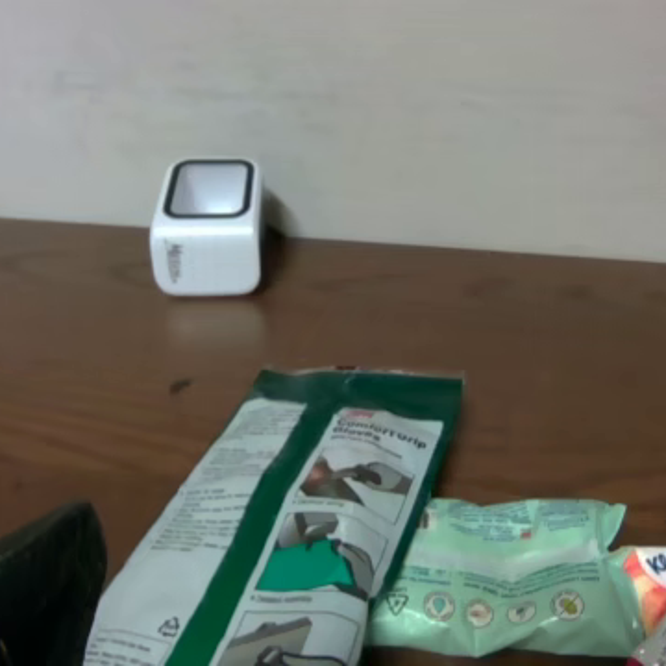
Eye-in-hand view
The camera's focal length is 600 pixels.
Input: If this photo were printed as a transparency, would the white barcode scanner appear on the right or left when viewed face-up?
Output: left
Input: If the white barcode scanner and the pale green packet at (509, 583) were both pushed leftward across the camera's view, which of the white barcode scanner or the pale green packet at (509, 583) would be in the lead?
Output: the white barcode scanner
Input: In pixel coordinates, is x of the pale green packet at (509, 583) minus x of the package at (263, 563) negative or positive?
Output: positive
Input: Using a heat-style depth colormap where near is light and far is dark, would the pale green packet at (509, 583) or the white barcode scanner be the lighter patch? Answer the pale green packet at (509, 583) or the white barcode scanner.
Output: the pale green packet
